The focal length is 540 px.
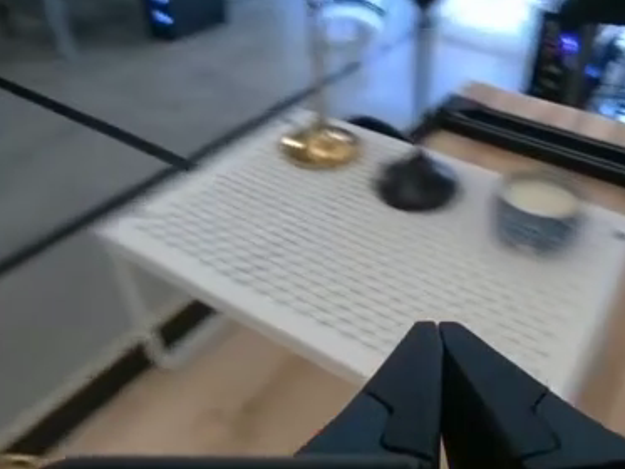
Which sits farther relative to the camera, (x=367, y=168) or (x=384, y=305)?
(x=367, y=168)

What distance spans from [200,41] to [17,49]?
41.07 inches

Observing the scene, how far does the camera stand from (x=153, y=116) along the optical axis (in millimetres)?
2811

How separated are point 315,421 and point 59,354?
1.369m

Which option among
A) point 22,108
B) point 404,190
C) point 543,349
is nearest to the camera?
point 543,349

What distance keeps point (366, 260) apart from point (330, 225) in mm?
46

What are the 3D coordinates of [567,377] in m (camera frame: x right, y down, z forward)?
(0.143, 0.080, 0.285)

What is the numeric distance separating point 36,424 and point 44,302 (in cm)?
145.9

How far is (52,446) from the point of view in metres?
0.451

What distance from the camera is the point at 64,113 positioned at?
2.870 m

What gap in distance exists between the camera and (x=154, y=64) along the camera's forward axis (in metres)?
3.353

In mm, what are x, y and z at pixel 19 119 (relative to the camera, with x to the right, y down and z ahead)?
(-1359, -535, 2781)

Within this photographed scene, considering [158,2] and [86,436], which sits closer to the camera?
[86,436]

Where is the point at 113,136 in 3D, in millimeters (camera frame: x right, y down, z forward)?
(-891, -443, 2638)

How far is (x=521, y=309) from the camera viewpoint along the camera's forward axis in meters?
0.331

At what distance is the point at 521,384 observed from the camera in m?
0.073

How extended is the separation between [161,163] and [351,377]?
7.404 feet

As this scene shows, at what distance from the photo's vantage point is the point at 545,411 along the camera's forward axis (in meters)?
0.064

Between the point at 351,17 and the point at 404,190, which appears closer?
the point at 404,190

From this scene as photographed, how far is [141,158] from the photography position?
8.112 ft

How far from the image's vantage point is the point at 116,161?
8.040 ft

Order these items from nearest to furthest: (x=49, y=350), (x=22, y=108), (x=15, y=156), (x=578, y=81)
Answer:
(x=49, y=350)
(x=578, y=81)
(x=15, y=156)
(x=22, y=108)

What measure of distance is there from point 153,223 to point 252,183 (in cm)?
8.4
